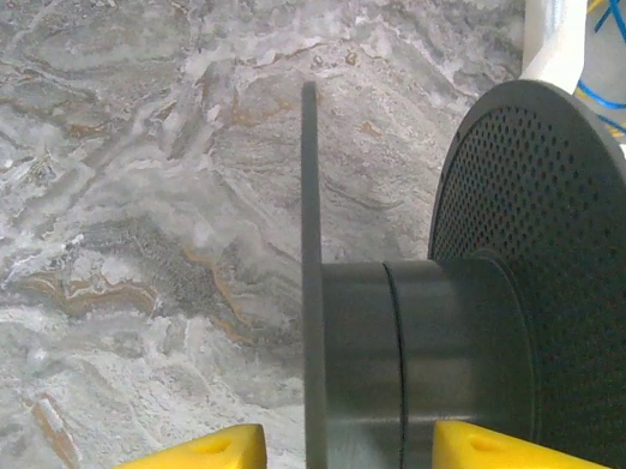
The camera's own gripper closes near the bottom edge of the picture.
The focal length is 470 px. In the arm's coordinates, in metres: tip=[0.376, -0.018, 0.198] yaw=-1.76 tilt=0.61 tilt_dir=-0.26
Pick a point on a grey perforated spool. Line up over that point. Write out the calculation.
Grey perforated spool: pixel (431, 355)
Going straight down, the gripper lands at: (343, 430)
Offset right in the image ≈ 0.022 m
Offset up in the image ≈ 0.017 m
Image right, in the arm's axes = (cos(yaw), sin(yaw)) = (cos(-1.76), sin(-1.76)) = (-0.188, -0.982)
Image up, in the arm's axes = (-sin(yaw), cos(yaw)) = (0.982, -0.188)
Move = offset right * image right + offset up * image up = 0.022 * (-0.188, -0.982) + 0.017 * (0.982, -0.188) = (0.013, -0.025) m
New position = tip + move = (0.376, -0.018) + (0.013, -0.025) = (0.389, -0.043) m
Distance to move = sqrt(0.013^2 + (-0.025)^2) = 0.028 m
Lined up before moving (within 0.02 m)? 0.028 >= 0.02, so no
